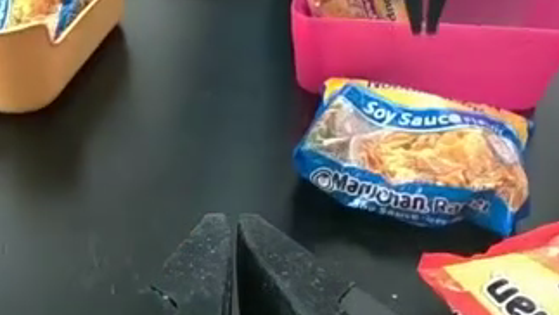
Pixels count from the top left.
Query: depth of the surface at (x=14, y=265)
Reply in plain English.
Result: Measured from the camera, the surface at (x=14, y=265) is 29.5 cm away.
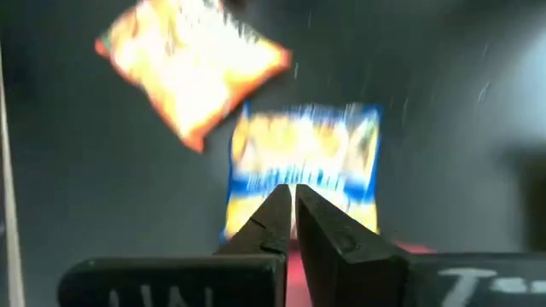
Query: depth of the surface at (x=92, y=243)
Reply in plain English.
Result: Measured from the camera, the surface at (x=92, y=243) is 26.5 cm away.
